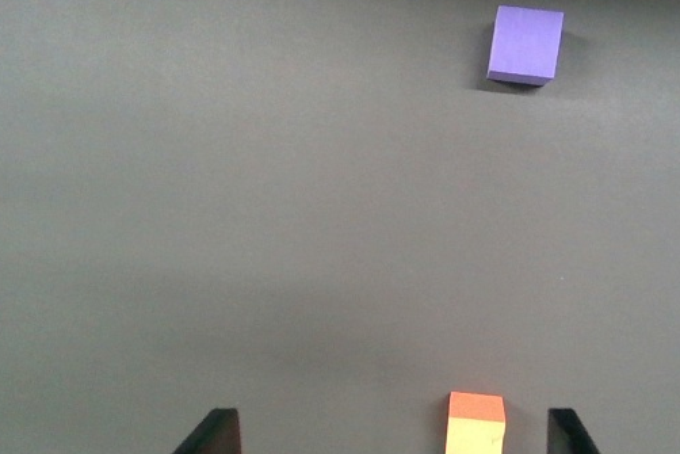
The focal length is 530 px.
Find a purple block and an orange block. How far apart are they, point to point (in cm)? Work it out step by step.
Purple block: at (524, 53), depth ≈ 48.8 cm
Orange block: at (476, 415), depth ≈ 56.3 cm
Difference in the image plane ≈ 36.4 cm
Depth difference = 56.3 - 48.8 = 7.5 cm
Straight-line distance = √(difference in the image plane² + depth difference²) = √(36.4² + 7.5²) = 37.2 cm
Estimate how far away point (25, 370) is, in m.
0.657
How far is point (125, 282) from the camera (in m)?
0.626
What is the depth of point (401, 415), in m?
0.621
